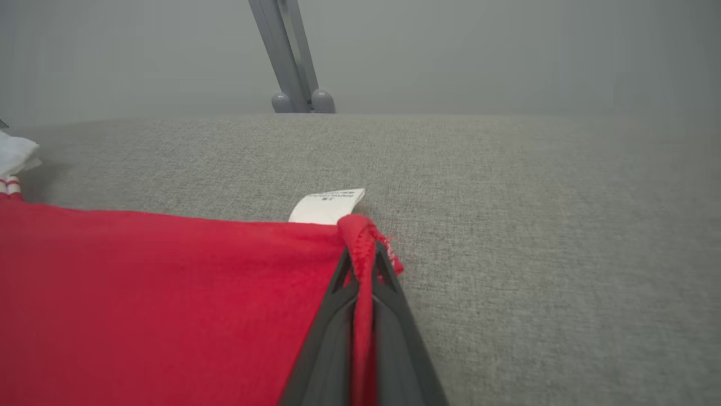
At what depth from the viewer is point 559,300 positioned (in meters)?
0.110

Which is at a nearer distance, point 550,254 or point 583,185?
point 550,254

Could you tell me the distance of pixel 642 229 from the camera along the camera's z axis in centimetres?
12.8

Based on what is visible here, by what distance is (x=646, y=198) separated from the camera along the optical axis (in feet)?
0.460

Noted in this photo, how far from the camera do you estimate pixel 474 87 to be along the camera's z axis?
0.420 m

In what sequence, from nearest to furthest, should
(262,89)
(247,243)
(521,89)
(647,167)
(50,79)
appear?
(247,243) < (647,167) < (521,89) < (262,89) < (50,79)

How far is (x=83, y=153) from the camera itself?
0.252 m

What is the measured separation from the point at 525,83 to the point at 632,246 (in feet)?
1.203

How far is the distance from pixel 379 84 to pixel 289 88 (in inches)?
6.17

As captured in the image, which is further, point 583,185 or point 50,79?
point 50,79

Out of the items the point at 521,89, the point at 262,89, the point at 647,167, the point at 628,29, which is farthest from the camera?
the point at 262,89

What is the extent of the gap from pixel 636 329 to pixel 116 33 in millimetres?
783

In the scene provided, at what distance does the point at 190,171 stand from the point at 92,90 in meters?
0.700

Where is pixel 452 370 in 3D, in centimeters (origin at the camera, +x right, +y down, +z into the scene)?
(3.3, 5.1, 9.8)

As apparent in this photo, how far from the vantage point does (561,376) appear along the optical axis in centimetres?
9.3

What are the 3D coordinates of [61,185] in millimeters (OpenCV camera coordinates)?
(-240, -32, 213)

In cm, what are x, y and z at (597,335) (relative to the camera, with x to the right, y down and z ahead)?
(8.9, 4.1, 10.0)

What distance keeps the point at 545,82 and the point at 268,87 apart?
1.477 ft

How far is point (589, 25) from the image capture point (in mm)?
320

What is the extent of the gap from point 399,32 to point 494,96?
0.567ft

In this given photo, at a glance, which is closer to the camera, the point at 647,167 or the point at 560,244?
the point at 560,244

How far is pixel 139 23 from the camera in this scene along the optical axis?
1.520 ft

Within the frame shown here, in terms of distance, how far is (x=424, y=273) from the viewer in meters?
0.124
